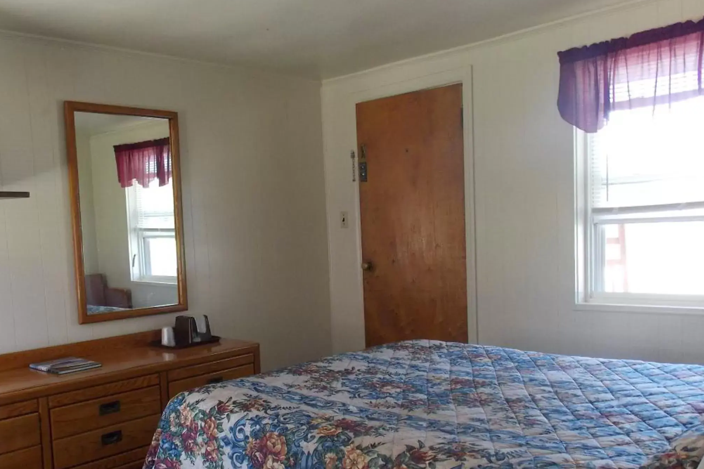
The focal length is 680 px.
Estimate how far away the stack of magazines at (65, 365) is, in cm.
323.0
